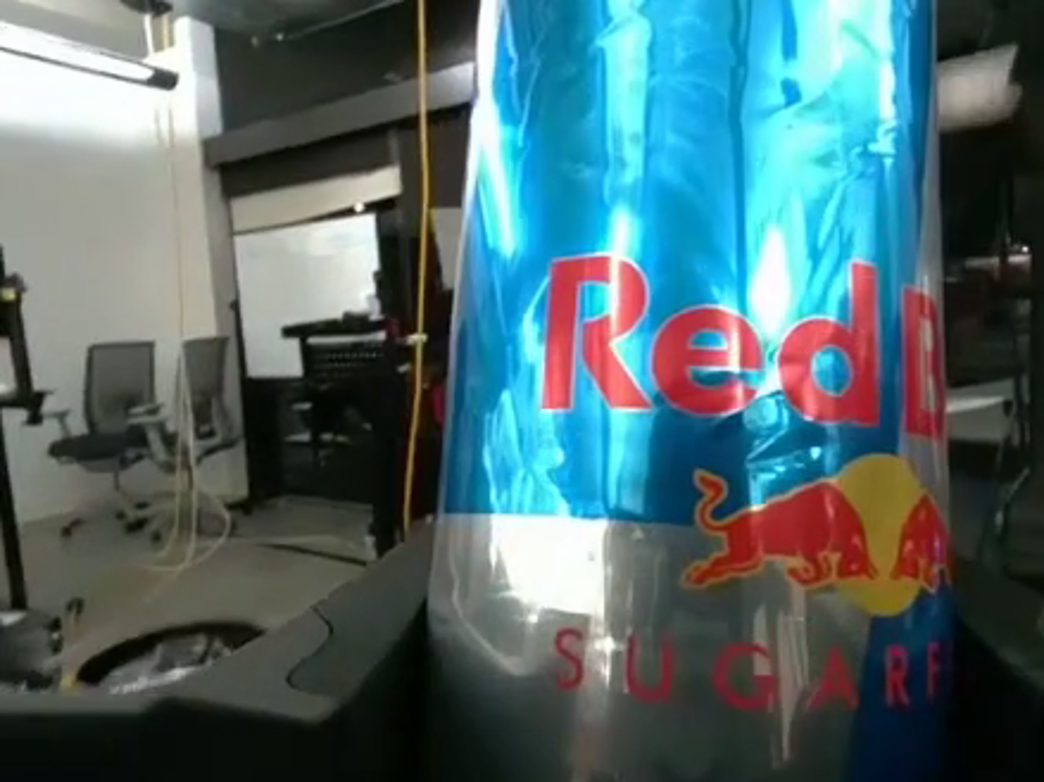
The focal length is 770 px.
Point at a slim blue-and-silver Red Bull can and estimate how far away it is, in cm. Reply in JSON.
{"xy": [690, 585], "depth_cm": 6.4}
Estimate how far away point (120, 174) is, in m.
3.90
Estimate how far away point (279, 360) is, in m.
3.90
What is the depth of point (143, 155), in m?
3.96
